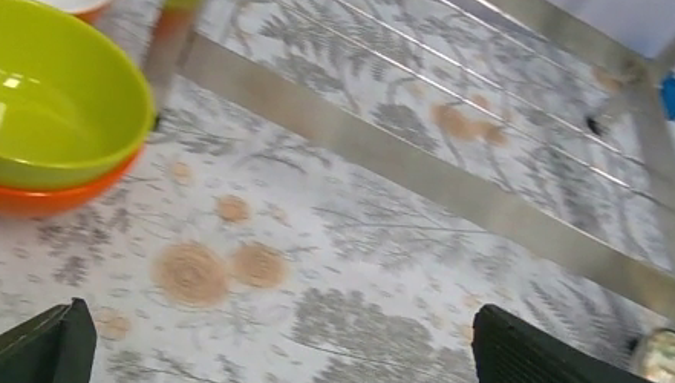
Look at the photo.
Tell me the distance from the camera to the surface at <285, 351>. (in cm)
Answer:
33.7
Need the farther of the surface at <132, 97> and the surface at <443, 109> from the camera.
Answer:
surface at <443, 109>
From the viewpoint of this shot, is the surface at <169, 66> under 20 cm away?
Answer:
no
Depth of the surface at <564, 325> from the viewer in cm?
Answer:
45.6
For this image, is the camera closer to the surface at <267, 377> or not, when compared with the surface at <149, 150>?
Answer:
yes
